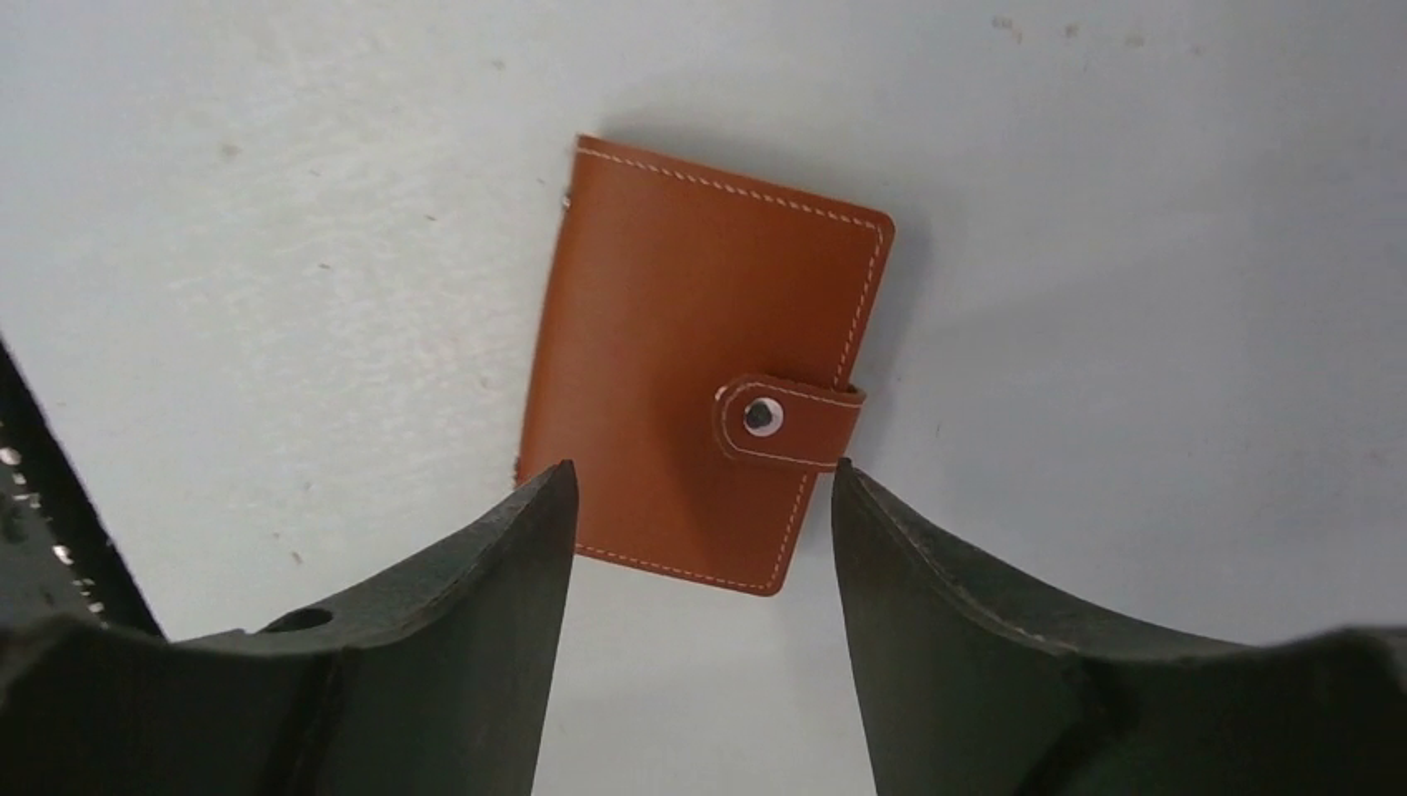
please estimate depth for the reddish-brown stitched leather card holder
Options: 25.3 cm | 17.7 cm
Answer: 17.7 cm
Hey, how wide's the reddish-brown stitched leather card holder?
Options: 8.1 cm | 13.7 cm
Answer: 8.1 cm
